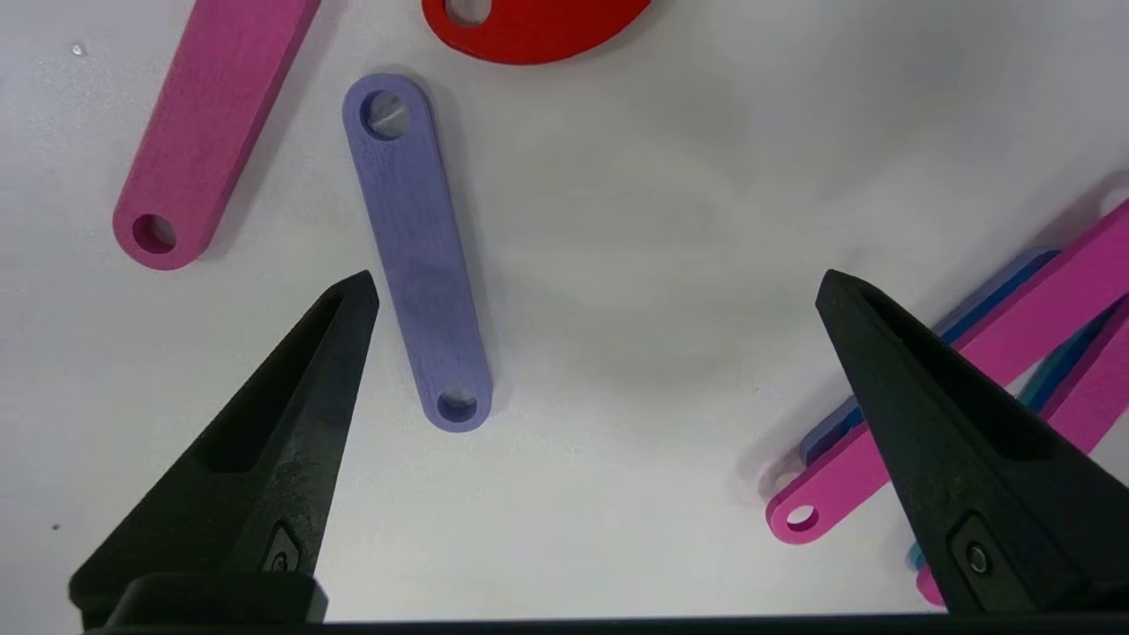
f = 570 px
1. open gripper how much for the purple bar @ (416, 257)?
1.9 centimetres
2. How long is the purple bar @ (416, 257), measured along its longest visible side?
8.7 centimetres
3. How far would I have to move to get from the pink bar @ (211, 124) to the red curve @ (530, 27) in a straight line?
6.9 centimetres
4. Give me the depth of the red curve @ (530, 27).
11.6 centimetres
